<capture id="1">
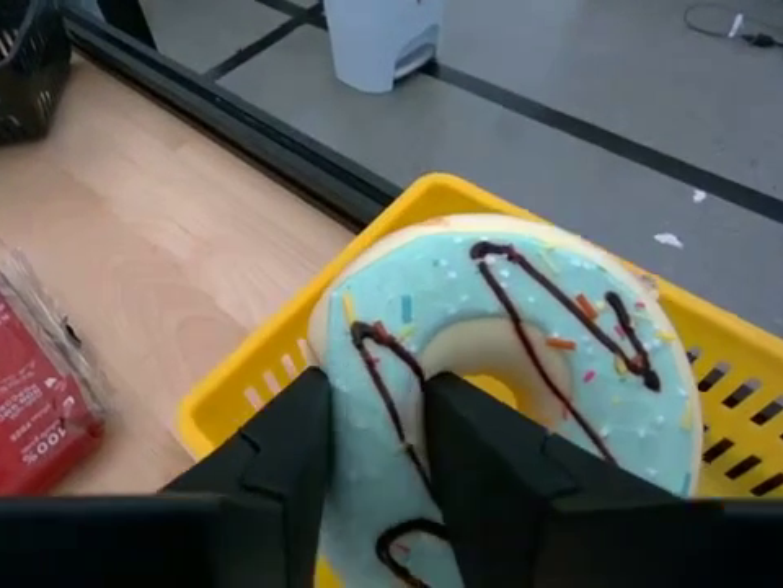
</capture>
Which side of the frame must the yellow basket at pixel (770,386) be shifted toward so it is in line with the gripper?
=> Left.
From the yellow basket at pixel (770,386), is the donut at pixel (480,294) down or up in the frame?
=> Up.
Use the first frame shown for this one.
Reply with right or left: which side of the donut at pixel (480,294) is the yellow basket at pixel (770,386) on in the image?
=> Right.
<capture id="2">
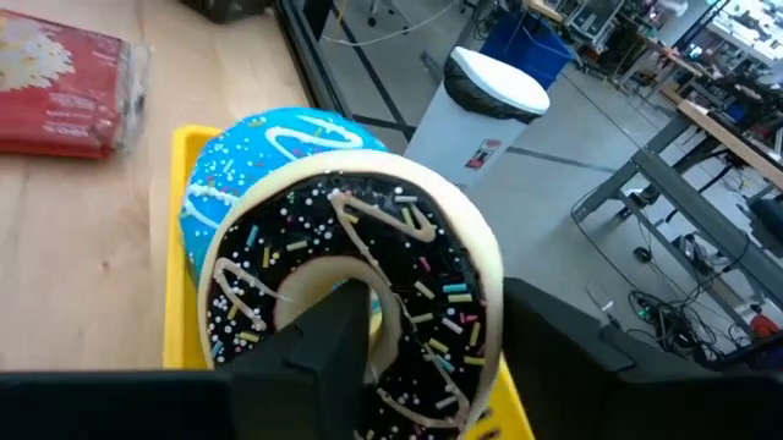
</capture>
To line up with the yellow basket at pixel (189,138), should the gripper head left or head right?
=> Left.
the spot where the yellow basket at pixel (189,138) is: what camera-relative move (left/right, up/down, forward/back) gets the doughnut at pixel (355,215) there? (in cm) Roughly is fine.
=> 7 cm to the left / 3 cm up / 6 cm forward.
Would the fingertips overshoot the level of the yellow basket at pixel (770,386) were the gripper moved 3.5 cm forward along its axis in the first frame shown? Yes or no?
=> Yes.
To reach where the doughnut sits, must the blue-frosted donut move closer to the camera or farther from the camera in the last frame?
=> Closer.
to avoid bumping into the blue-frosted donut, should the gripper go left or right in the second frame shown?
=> Right.
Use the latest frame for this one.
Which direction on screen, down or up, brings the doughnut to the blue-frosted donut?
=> Up.
